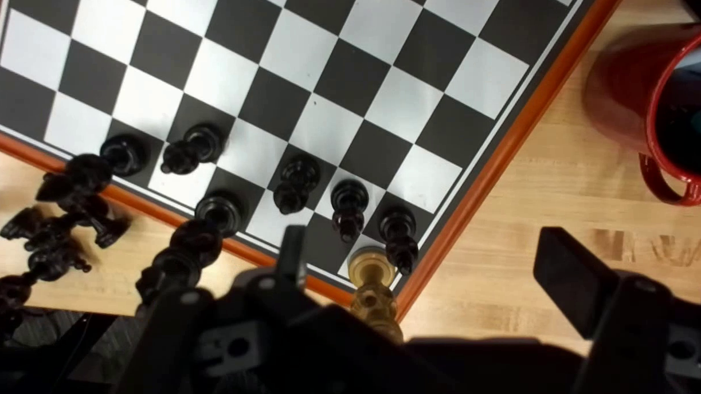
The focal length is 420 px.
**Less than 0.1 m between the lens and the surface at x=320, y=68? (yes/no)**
no

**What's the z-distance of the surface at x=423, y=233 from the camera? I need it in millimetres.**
318 mm or so.

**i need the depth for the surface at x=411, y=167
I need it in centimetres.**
The surface at x=411, y=167 sits about 30.1 cm away.

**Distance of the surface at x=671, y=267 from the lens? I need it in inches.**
It's 13.6 in away.

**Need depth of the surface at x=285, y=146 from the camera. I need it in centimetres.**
29.9 cm, roughly.

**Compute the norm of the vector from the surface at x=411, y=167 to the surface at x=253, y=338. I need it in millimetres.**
roughly 210 mm

